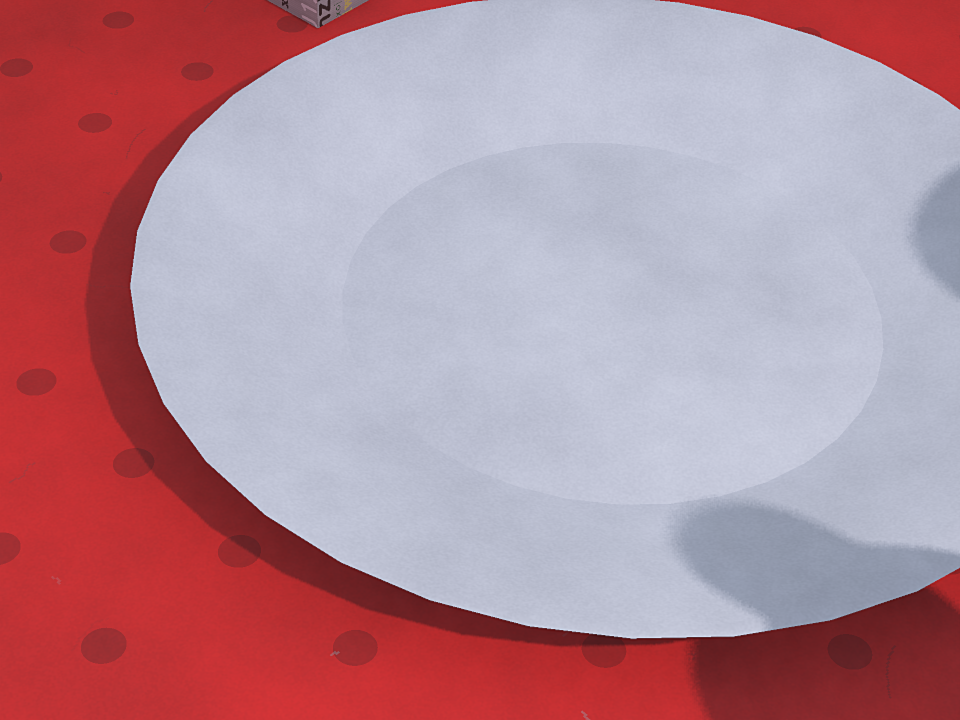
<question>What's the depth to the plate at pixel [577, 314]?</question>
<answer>About 45.6 cm</answer>
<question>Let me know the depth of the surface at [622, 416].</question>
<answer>About 43.0 cm</answer>
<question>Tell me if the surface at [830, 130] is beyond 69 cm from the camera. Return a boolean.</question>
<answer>False</answer>
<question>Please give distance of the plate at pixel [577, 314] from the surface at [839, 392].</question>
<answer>About 6.7 cm</answer>
